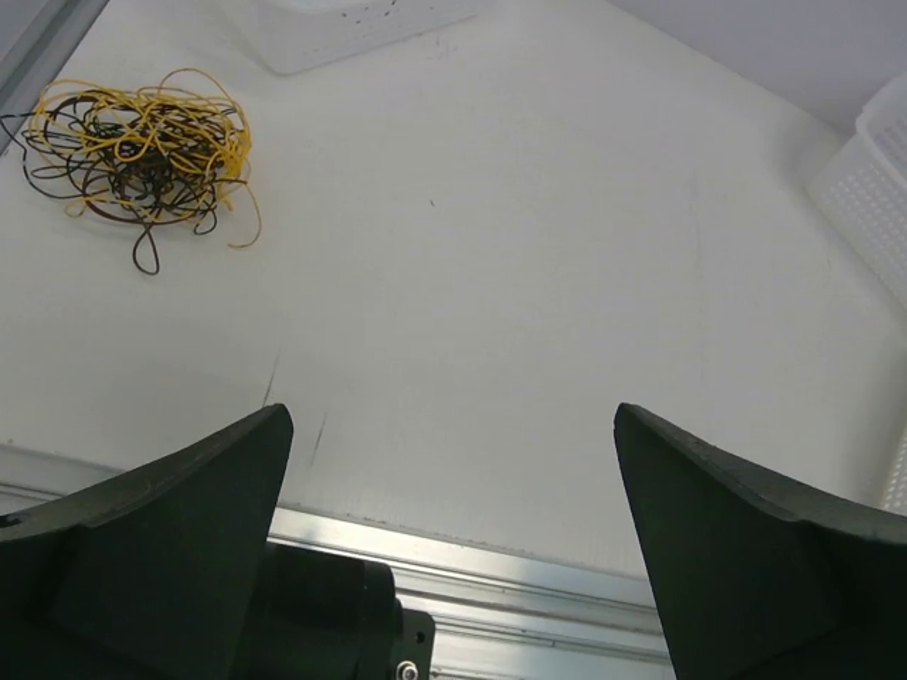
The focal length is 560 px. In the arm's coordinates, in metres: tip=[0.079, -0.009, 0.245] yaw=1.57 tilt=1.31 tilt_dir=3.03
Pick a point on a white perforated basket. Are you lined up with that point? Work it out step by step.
White perforated basket: pixel (298, 34)
Spot straight below the gripper: (297, 522)
Gap right in the picture ≈ -0.041 m
Gap up in the picture ≈ 0.352 m
Picture right, in the arm's axes = (cos(yaw), sin(yaw)) = (cos(1.57), sin(1.57)) = (0.001, 1.000)
Picture up, in the arm's axes = (-sin(yaw), cos(yaw)) = (-1.000, 0.001)
Move = gap right × picture right + gap up × picture up = -0.041 × (0.001, 1.000) + 0.352 × (-1.000, 0.001) = (-0.352, -0.041) m
Goal = tip + move = (0.079, -0.009) + (-0.352, -0.041) = (-0.273, -0.050) m
Length of the move = √((-0.352)² + (-0.041)²) = 0.354 m
Lined up (within 0.02 m)? 0.354 ≥ 0.02, so no
